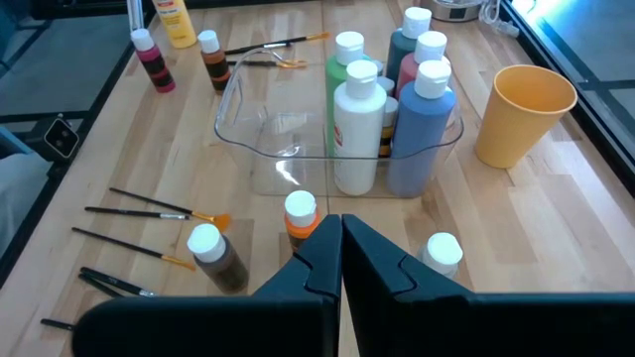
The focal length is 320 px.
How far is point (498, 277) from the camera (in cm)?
32.8
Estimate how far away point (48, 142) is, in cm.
41.6
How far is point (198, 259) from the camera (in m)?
0.262
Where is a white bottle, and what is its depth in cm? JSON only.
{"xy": [360, 94], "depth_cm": 28.0}
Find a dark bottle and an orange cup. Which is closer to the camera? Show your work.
Dark bottle: pixel (216, 258), depth ≈ 26.7 cm
Orange cup: pixel (534, 94), depth ≈ 37.3 cm
Comparison: 26.7 < 37.3
Answer: dark bottle
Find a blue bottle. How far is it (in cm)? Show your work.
Pixel: (427, 98)
Edges: (397, 120), (441, 136)
Apparent span = √((441 − 397)² + (136 − 120)²) = 47 px
True span ≈ 4.3 cm
Depth = focal length × true span / apparent span = 320 × 4.3 / 47 = 29.3 cm
